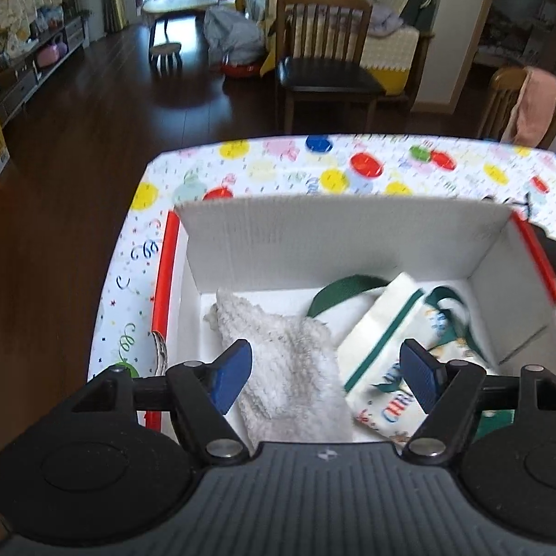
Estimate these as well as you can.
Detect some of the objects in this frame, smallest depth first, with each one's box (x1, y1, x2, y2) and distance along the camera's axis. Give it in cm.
gray fluffy cloth: [207, 290, 352, 447], 21.3 cm
white green tote bag: [308, 273, 494, 445], 23.0 cm
gray bag: [203, 6, 265, 66], 177.3 cm
wooden stool: [149, 42, 182, 68], 207.7 cm

